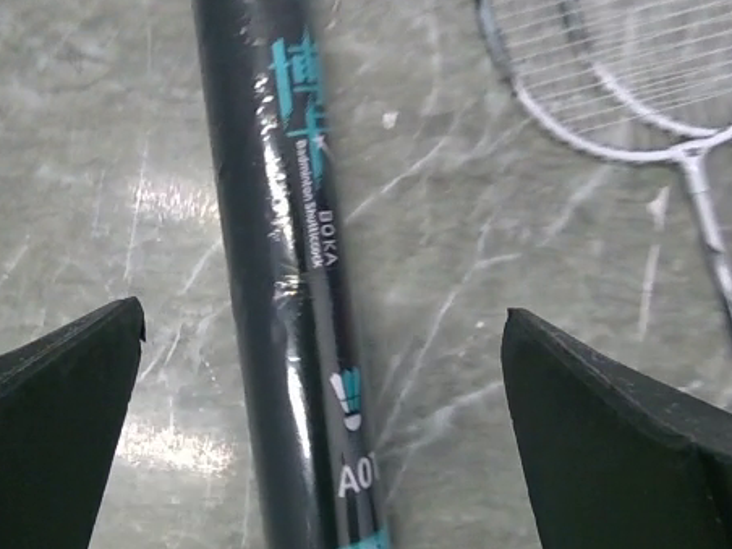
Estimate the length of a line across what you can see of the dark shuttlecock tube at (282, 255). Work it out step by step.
Real span ≈ 5.9 cm
Endpoints: (227, 263), (341, 247)
Span in the image = sqrt((341 - 227)^2 + (263 - 247)^2) = 115 px
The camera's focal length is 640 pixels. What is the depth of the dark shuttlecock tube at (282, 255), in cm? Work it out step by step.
Distance = focal length * real span / span in the image = 640 * 5.9 / 115 = 32.8 cm
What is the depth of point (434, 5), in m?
0.391
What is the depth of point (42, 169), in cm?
37.0
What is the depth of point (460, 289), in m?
0.383
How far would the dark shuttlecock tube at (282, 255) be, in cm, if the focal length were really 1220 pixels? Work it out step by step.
Distance = focal length * real span / span in the image = 1220 * 5.9 / 115 = 62.6 cm
